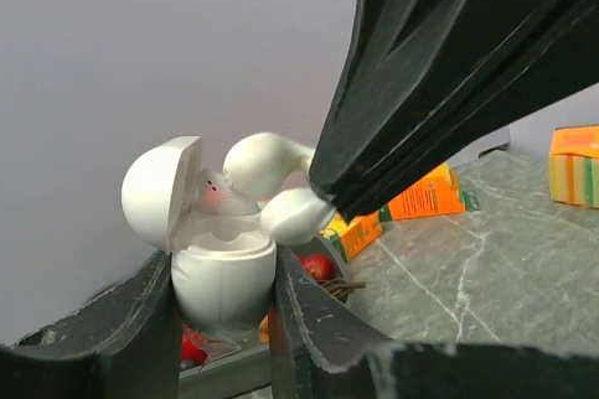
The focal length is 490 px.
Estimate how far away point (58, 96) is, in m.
0.643
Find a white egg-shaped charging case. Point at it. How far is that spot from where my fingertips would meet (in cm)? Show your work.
Where the fingertips would meet: at (230, 251), depth ≈ 14.9 cm
White egg-shaped charging case: at (222, 253), depth ≈ 10.4 cm
Ahead = object depth - fingertip depth = 10.4 - 14.9 = -4.5 cm
Right of the fingertips ≈ 0.0 cm
Down from the fingertips ≈ -0.5 cm
Distance = sqrt(ahead^2 + right^2 + down^2) = sqrt((-4.5)^2 + 0.0^2 + (-0.5)^2) = 4.5 cm
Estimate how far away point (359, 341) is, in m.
0.075
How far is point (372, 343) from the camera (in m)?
0.073
